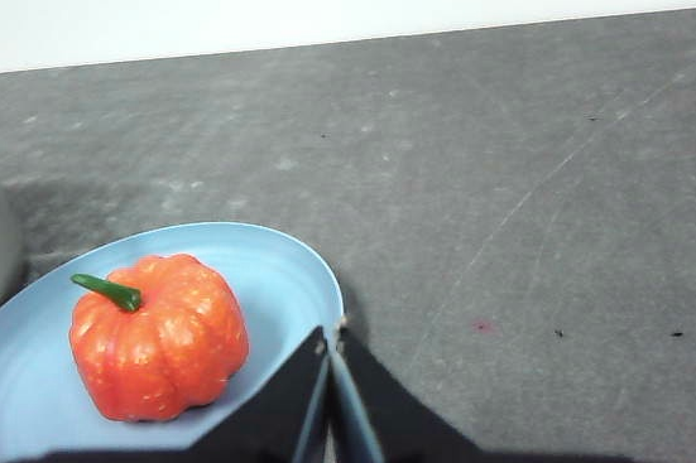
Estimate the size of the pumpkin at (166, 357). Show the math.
True size ≈ 7.5 cm
Opposite edges: (129, 267), (187, 408)
Apparent size = √((187 − 129)² + (408 − 267)²) = 152 px
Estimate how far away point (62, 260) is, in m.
0.401
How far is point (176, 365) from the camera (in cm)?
24.3
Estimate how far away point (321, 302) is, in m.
0.308
